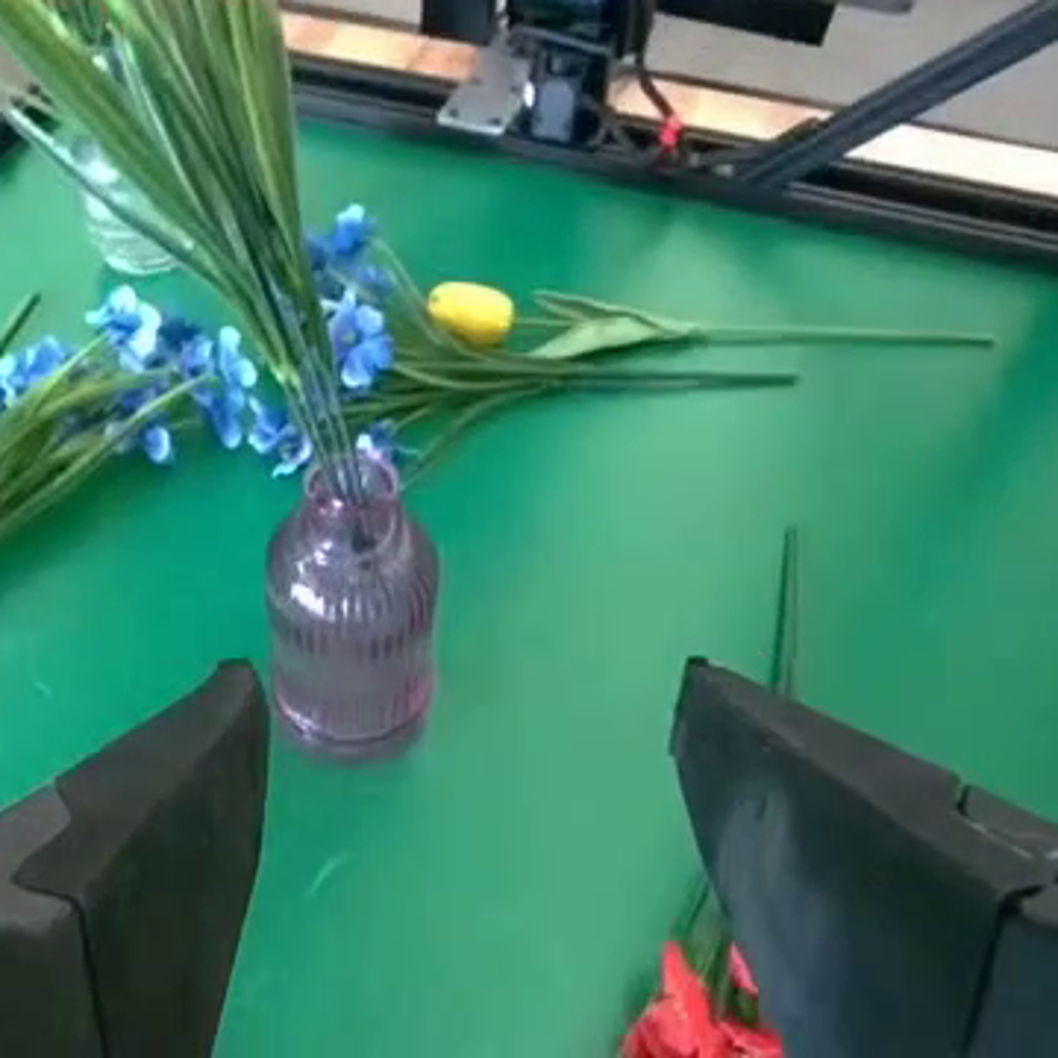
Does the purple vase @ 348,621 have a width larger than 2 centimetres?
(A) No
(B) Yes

B

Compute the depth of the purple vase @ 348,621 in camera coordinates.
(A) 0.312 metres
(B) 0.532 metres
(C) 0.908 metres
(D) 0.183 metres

A

